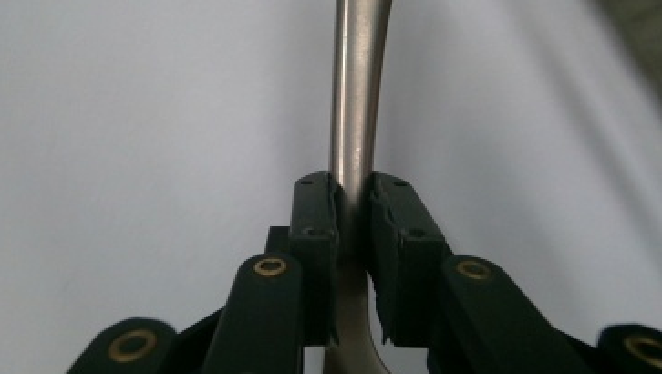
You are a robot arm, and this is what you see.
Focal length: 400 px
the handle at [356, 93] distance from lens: 0.08 meters
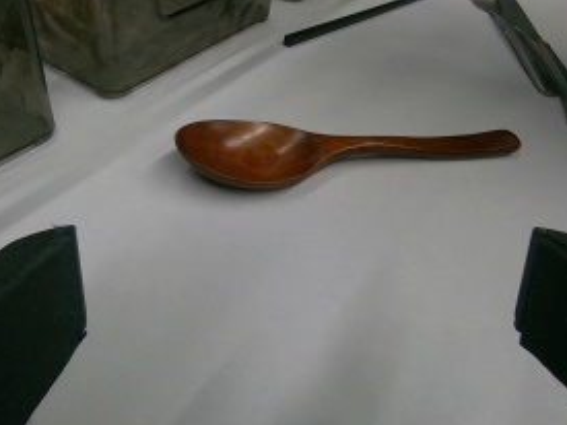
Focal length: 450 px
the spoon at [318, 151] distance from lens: 0.21 meters
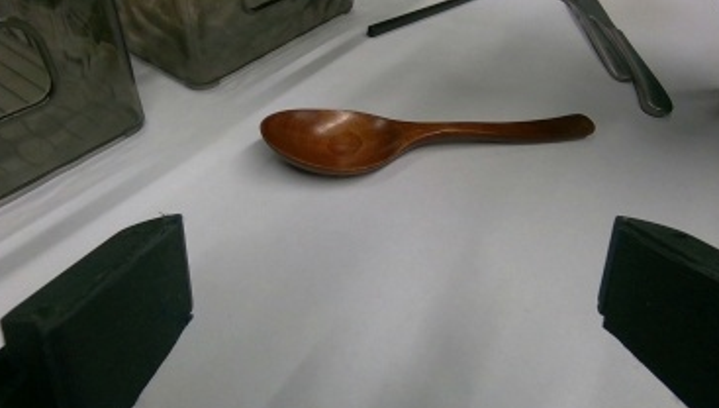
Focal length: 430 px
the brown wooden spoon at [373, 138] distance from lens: 0.20 meters
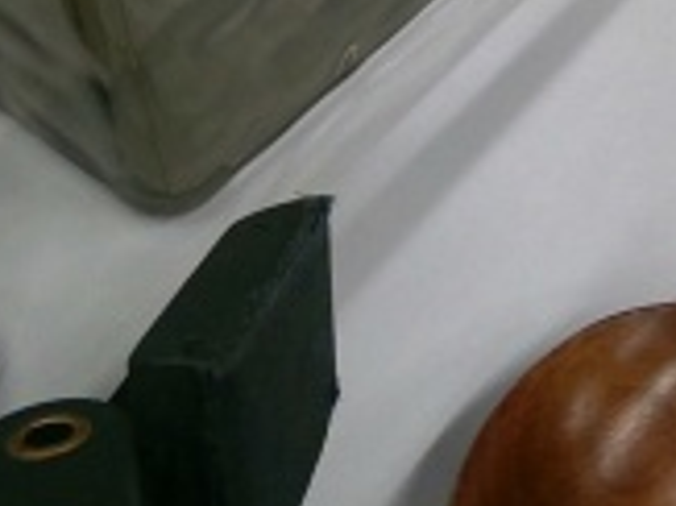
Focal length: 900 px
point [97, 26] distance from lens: 0.12 meters
